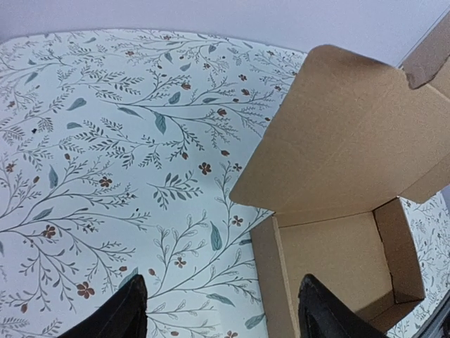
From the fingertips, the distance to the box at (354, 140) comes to 14.4 centimetres.
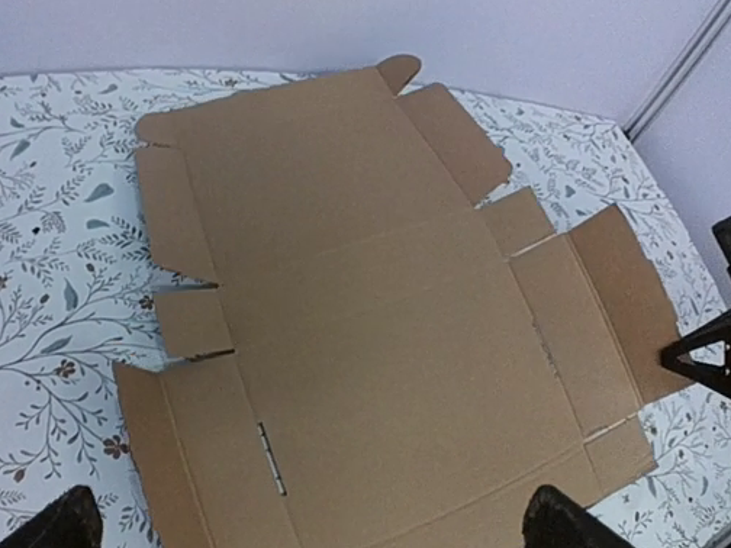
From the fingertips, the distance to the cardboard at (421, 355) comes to 32.1 centimetres.
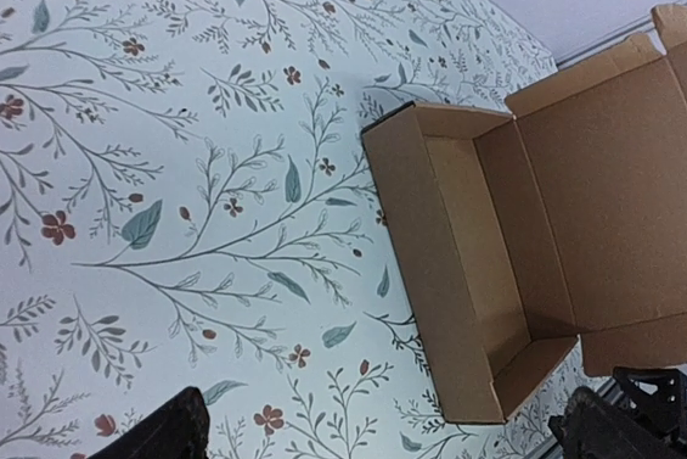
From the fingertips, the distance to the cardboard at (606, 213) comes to 34.4 centimetres.
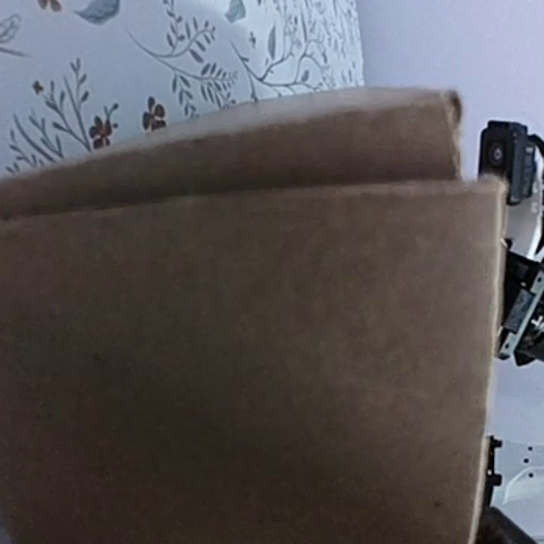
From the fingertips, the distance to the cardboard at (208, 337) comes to 6.1 centimetres.
